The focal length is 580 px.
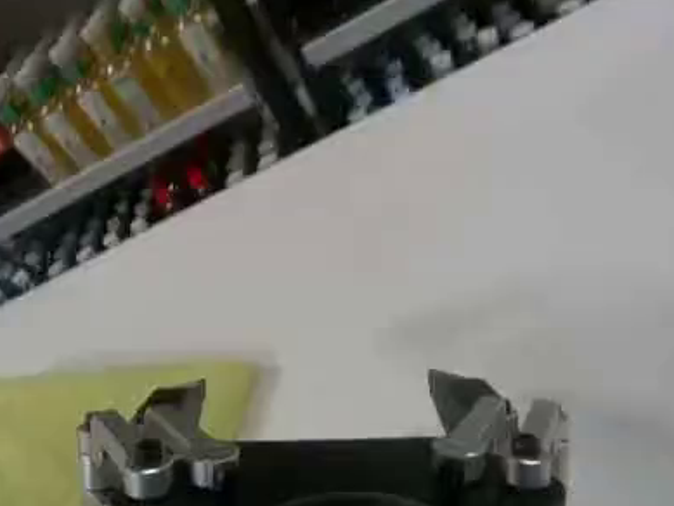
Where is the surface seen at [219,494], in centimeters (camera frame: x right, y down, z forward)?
(-2.7, 5.6, 12.9)

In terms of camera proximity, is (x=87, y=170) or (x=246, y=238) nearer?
(x=246, y=238)

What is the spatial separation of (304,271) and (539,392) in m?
0.179

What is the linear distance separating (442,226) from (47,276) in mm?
1062

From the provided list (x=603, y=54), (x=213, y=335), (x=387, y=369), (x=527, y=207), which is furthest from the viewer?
(x=603, y=54)

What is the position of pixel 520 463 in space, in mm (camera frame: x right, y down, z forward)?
(42, 49, 133)

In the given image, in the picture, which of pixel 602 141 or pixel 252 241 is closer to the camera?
pixel 602 141

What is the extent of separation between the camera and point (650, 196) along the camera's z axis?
29.3 cm

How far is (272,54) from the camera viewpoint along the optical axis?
0.866 m

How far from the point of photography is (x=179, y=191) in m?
1.096

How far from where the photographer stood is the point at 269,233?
431 millimetres

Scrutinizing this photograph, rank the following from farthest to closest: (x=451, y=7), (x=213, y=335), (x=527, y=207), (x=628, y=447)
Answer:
1. (x=451, y=7)
2. (x=213, y=335)
3. (x=527, y=207)
4. (x=628, y=447)

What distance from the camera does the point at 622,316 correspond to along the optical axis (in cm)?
24.9

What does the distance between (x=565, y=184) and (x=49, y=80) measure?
936 millimetres

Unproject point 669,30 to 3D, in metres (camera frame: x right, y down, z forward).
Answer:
(0.220, -0.147, 0.395)

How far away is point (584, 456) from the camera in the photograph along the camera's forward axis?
0.211 metres

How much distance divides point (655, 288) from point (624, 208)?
0.186 ft

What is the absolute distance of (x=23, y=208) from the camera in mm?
1040

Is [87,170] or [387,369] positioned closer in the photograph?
[387,369]

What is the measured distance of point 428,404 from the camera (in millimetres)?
258

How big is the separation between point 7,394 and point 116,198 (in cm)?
92.1

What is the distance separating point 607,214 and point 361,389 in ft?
0.499

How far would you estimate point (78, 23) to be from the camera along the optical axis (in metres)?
1.021
